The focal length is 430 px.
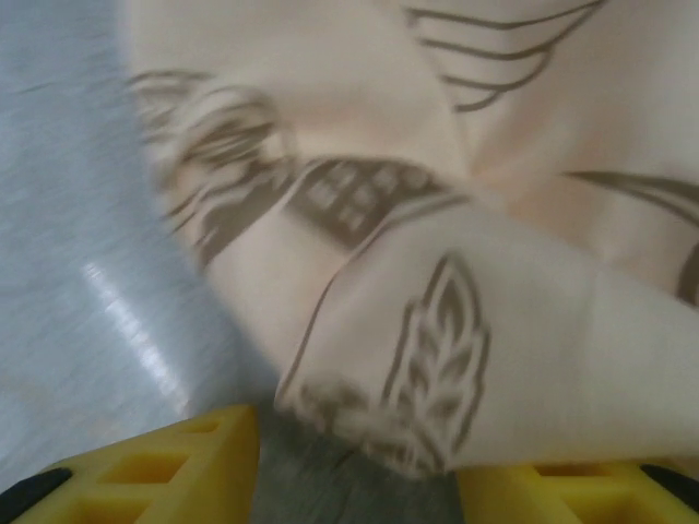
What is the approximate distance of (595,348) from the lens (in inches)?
2.38

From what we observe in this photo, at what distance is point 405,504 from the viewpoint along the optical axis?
0.324ft

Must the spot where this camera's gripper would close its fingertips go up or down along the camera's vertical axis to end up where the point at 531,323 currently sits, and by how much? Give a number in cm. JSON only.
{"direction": "up", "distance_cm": 2.6}

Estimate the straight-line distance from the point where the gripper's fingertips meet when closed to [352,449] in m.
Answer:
0.010

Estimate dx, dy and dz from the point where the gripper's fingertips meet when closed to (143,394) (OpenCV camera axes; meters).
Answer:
(-0.049, -0.005, 0.005)

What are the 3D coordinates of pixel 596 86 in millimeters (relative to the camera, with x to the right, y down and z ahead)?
(59, -42, 101)

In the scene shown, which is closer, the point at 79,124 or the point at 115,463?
the point at 115,463

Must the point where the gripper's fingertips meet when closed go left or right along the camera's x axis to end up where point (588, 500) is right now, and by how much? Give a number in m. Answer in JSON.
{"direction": "right", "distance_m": 0.032}

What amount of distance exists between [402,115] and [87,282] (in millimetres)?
83

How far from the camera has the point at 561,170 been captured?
3.77 inches

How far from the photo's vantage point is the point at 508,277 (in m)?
0.064

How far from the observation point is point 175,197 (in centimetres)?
10.0

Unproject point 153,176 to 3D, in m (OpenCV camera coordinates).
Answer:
(-0.047, -0.021, 0.102)

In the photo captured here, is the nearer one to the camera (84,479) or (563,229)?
(84,479)

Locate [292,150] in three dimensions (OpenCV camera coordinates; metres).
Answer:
(-0.013, -0.025, 0.095)

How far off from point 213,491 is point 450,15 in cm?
11.4

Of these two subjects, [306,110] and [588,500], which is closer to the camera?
[588,500]

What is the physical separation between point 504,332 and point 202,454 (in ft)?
0.169

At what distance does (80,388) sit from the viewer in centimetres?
9.8

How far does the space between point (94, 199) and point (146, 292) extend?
0.026m

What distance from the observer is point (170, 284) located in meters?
0.100

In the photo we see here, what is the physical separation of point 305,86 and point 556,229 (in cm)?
6.5

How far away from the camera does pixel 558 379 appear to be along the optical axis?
6.0 cm

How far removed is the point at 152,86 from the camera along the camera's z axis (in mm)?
103
